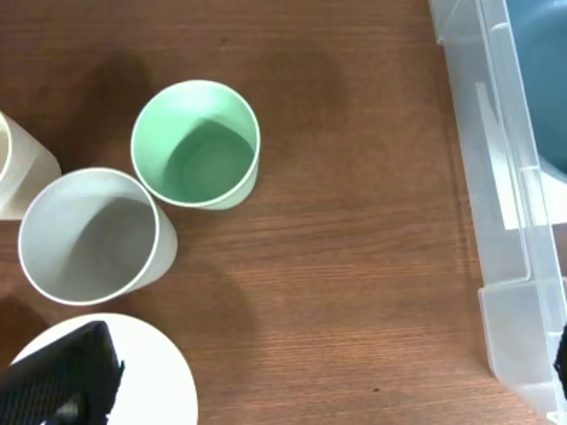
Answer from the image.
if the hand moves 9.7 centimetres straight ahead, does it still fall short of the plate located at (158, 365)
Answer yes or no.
Yes
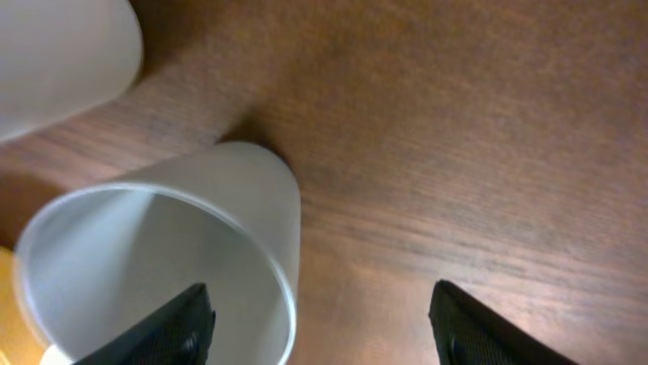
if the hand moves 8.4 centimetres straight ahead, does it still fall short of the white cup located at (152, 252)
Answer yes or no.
No
